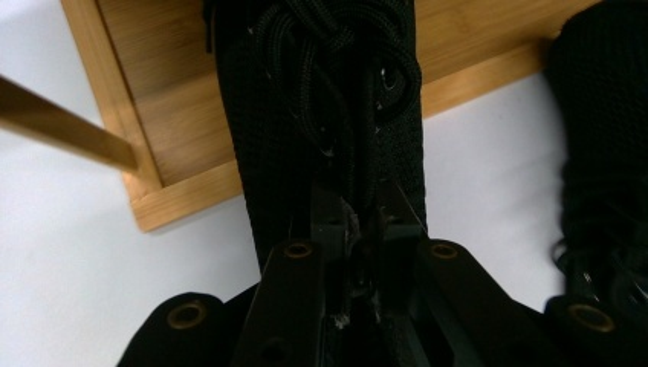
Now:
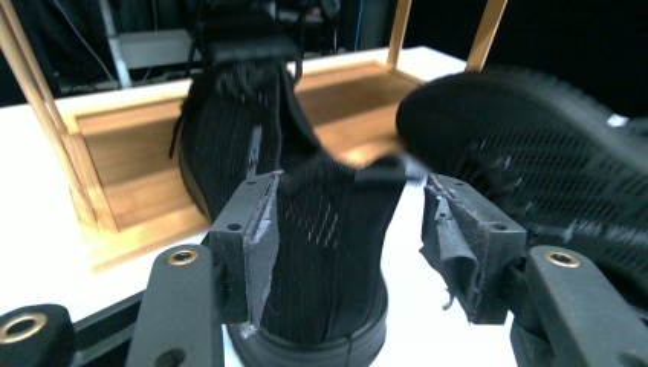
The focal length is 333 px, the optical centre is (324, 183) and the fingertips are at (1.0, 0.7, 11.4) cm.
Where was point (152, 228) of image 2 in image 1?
[199, 186]
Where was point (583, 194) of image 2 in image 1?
out of view
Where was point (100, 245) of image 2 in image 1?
[147, 203]
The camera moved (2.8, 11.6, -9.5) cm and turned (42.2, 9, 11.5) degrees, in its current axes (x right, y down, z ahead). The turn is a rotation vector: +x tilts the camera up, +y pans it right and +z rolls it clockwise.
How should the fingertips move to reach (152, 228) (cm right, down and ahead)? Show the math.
Same point in image 1: (199, 186)
Lens distortion: small
Without the rotation = (199, 186) rotated by (-42.2, -9, -11.5) degrees = (100, 561)
Disparity in y = 561 − 228 = 333 px
Pixels from centre = 561 − 183 = 378 px
Depth = (focal length × move down − pixels from centre × move ahead) ÷ disparity = (333 × 11.6 − 378 × (-9.5)) ÷ 333 = (3862.8 − (-3591)) ÷ 333 = 7453.8 ÷ 333 = 22.4 cm
Right of the camera = (x − centre x) × depth ÷ focal length = (152 − 324) × 22.4 ÷ 333 = -11.6 cm
Down from the camera = (y − centre y) × depth ÷ focal length = (228 − 183) × 22.4 ÷ 333 = 3.0 cm
Offset = (right, down, depth) − fingertips = (-11.6, 3.0, 22.4) − (1.0, 0.7, 11.4) = (-12.6, 2.3, 11.0) cm
Is that point where the fingertips would close? no
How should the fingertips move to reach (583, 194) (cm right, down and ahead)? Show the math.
Same point in image 1: out of view, so can't triangulate
Estimated depth ≈ 21.1 cm
Right of the camera ≈ 16.6 cm
Down from the camera ≈ 0.7 cm
Offset = (right, down, depth) − fingertips = (16.6, 0.7, 21.1) − (1.0, 0.7, 11.4) = (15.6, 0.0, 9.7) cm
Is that point where the fingertips would close? no
